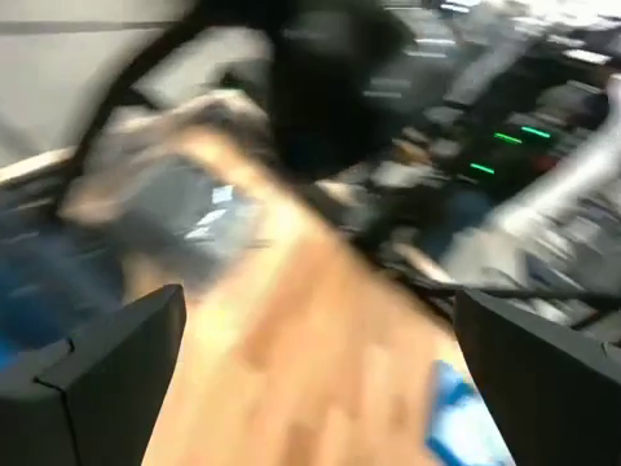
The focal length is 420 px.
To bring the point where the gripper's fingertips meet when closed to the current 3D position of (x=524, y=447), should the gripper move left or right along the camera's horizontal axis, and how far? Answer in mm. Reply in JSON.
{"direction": "right", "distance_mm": 37}

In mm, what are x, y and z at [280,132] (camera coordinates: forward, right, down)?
(238, -18, -57)

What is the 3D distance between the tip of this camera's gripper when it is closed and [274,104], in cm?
15.5

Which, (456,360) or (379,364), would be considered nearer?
(379,364)

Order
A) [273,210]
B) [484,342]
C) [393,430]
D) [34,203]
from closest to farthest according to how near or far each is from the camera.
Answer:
[484,342] → [34,203] → [393,430] → [273,210]

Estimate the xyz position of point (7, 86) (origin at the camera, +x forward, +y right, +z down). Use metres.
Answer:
(1.730, -1.309, -0.634)

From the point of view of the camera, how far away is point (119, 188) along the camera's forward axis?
43.4 cm

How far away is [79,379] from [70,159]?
28.8cm

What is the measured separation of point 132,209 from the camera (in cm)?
42.4

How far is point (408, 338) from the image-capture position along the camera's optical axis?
0.67 m

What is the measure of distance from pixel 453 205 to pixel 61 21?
2640 millimetres

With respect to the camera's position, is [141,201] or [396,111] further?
[141,201]

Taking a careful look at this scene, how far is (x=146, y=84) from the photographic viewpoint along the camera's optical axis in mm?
263

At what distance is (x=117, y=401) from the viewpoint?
7.0 centimetres

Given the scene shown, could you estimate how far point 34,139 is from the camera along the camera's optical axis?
1.64m

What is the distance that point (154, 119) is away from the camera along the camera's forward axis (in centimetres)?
58.3

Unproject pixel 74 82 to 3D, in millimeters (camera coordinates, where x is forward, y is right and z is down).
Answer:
(2060, -1200, -766)

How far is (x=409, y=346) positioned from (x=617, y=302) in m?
0.36

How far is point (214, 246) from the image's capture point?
1.520 ft

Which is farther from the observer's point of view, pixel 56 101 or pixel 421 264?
pixel 56 101

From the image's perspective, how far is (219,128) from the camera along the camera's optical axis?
0.73m

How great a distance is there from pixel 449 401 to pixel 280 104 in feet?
1.79

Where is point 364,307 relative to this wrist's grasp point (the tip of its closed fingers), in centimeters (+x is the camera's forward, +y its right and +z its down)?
(53.9, 7.7, 9.4)

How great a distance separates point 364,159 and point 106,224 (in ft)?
0.92

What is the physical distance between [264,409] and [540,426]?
1.188 ft

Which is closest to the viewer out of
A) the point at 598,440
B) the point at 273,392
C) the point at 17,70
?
the point at 598,440

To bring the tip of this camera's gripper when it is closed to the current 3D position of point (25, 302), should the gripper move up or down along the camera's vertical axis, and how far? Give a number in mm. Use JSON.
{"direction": "down", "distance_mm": 30}
